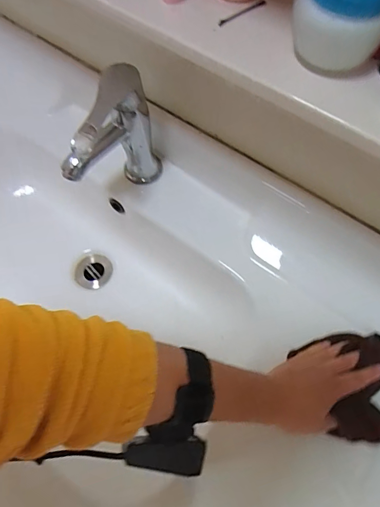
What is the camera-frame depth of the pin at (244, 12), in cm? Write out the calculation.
Edges: (218, 25), (265, 1)
Physical span across the view ≈ 4.1 cm
Span in pixels = √((265 − 218)² + (25 − 1)²) = 53 px
Focal length ≈ 360 px
Distance from the camera = focal length × physical span / span in pixels = 360 × 4.1 / 53 = 27.8 cm
